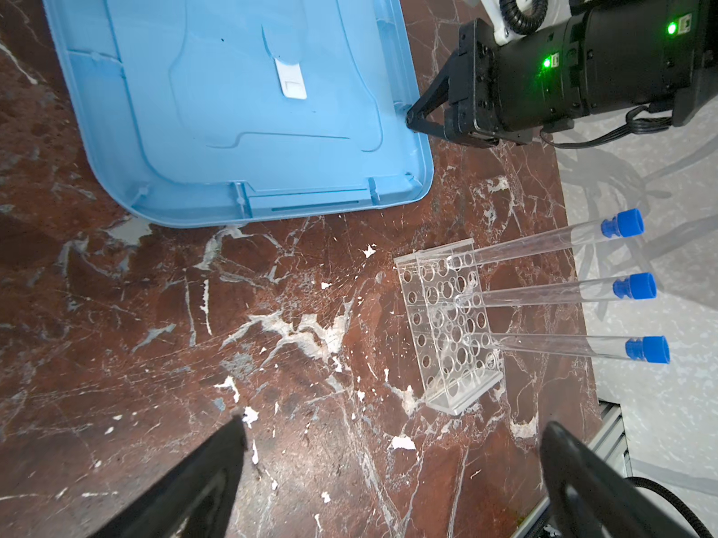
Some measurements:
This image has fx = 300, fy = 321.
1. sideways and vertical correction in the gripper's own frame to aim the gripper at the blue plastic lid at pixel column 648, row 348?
right 0.168 m and down 0.043 m
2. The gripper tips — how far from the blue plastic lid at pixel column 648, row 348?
~0.195 m
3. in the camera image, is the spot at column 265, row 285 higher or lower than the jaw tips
higher
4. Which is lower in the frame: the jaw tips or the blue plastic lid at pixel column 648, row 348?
the jaw tips
